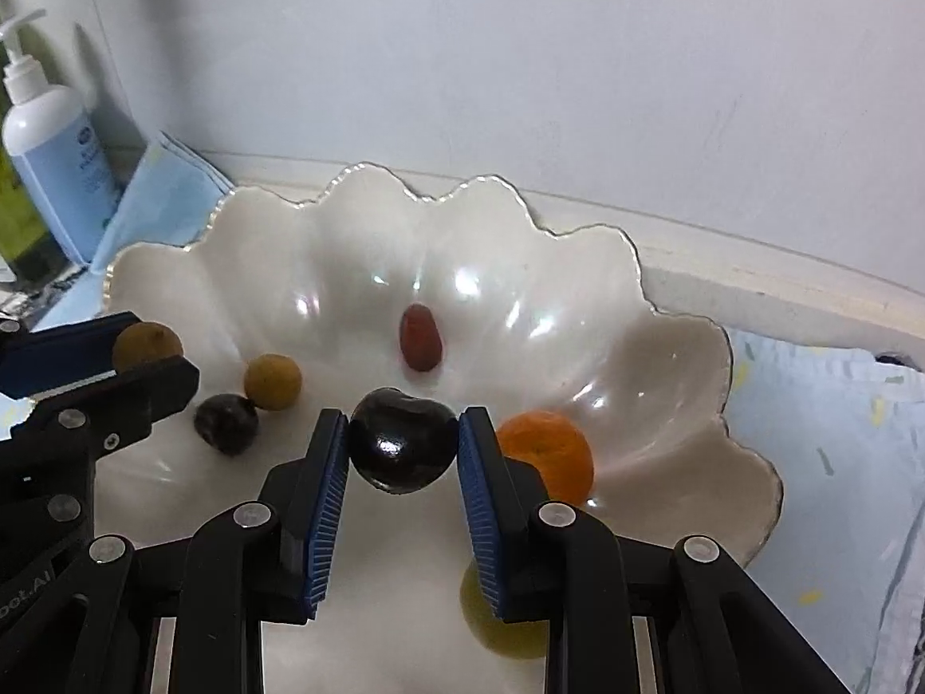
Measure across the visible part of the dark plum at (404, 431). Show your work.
Real size ≈ 2.5 cm
Opposite edges: (385, 492), (416, 397)
Size in pixels = √((416 - 385)² + (492 - 397)²) = 100 px
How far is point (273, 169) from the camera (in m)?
0.274
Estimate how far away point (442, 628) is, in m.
0.148
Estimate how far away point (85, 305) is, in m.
0.270
